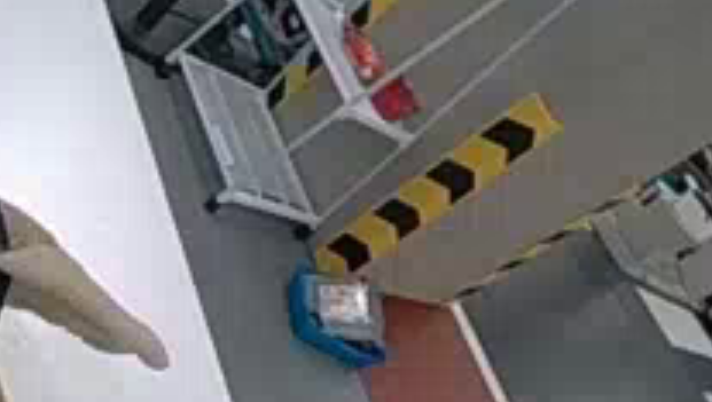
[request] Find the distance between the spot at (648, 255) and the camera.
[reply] about 643.6 cm
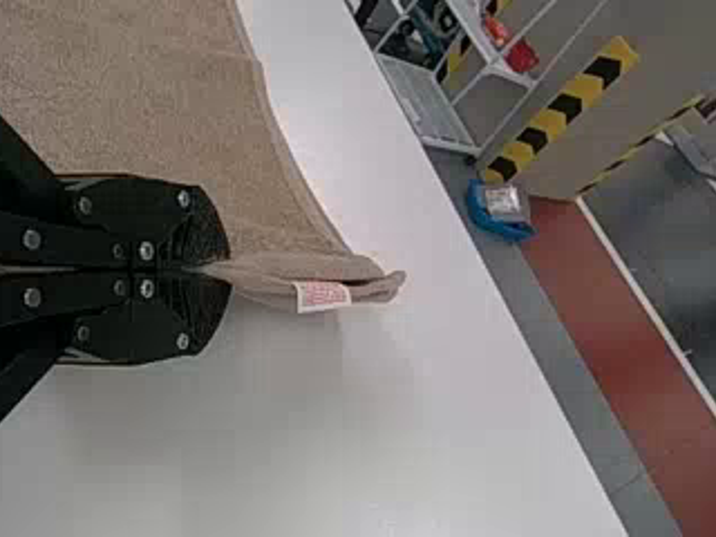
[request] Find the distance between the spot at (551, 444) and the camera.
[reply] about 31.8 cm
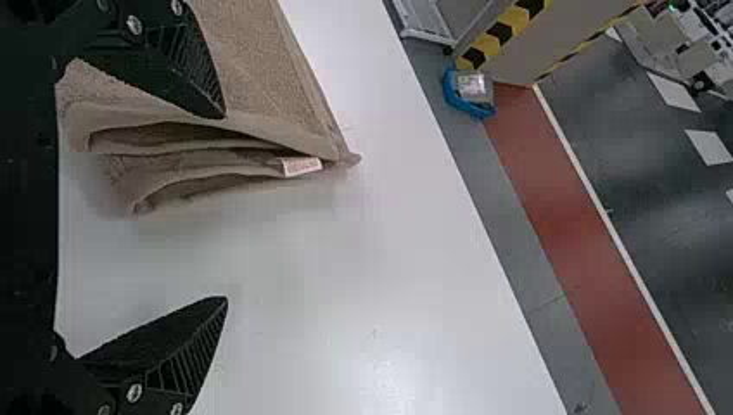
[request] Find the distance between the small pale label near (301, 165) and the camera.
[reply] about 27.5 cm
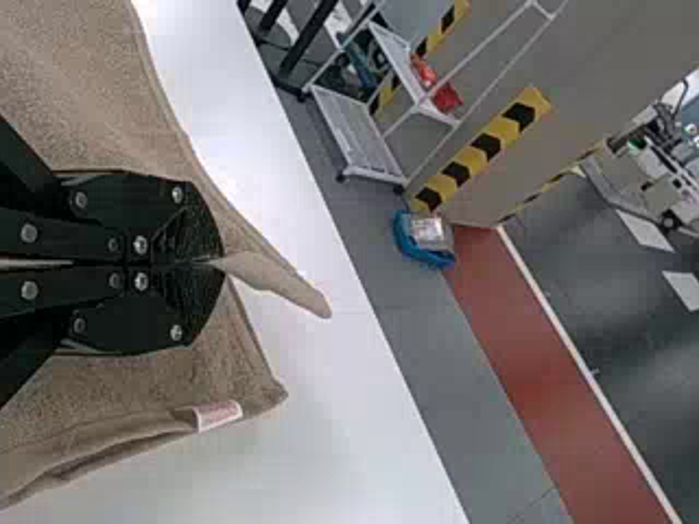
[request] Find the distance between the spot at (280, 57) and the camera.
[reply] about 237.4 cm
